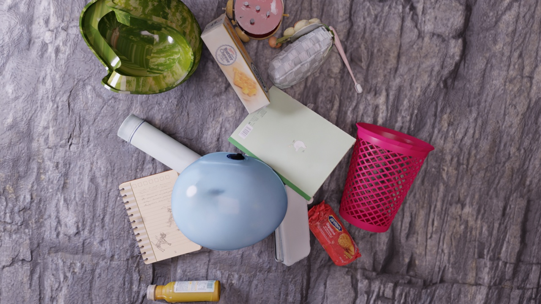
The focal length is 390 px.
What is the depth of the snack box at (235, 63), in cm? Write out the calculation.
Opposite edges: (210, 21), (263, 106)
Real span parallel to the image plane ≈ 22.7 cm
Apparent span = √((263 − 210)² + (106 − 21)²) = 100 px
Depth = focal length × real span / apparent span = 390 × 22.7 / 100 = 88.5 cm
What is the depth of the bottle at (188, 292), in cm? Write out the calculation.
Opposite edges: (146, 292), (220, 291)
Real span parallel to the image plane ≈ 19.4 cm
Apparent span = √((220 − 146)² + (292 − 291)²) = 74 px
Depth = focal length × real span / apparent span = 390 × 19.4 / 74 = 102.2 cm
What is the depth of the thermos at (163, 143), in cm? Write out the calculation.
Opposite edges: (122, 122), (190, 164)
Real span parallel to the image plane ≈ 19.8 cm
Apparent span = √((190 − 122)² + (164 − 122)²) = 80 px
Depth = focal length × real span / apparent span = 390 × 19.8 / 80 = 96.5 cm
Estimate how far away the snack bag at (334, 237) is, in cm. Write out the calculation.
Opposite edges: (313, 206), (352, 262)
Real span parallel to the image plane ≈ 17.5 cm
Apparent span = √((352 − 313)² + (262 − 206)²) = 68 px
Depth = focal length × real span / apparent span = 390 × 17.5 / 68 = 100.4 cm
